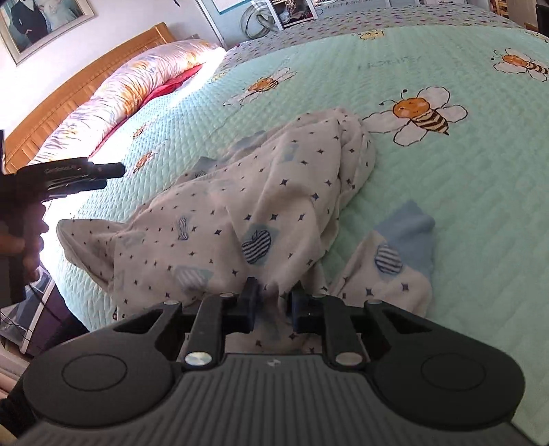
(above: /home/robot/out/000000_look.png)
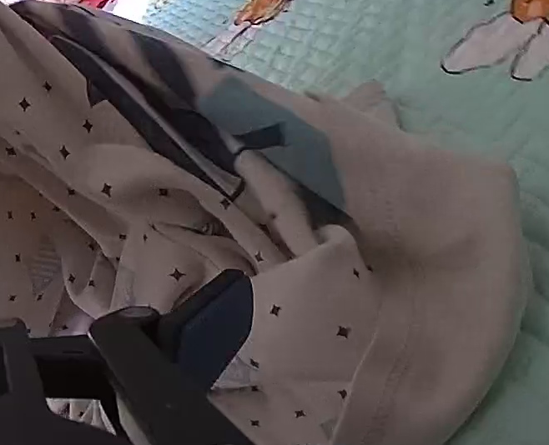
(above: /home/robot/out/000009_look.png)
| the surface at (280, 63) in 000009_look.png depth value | 19.7 inches. |
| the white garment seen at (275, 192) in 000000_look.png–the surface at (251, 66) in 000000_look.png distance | 30.7 inches. |
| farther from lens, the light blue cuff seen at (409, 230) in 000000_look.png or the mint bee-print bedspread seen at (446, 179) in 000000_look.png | The mint bee-print bedspread. |
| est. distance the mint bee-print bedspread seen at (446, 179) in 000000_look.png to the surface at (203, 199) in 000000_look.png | 7.7 inches. |
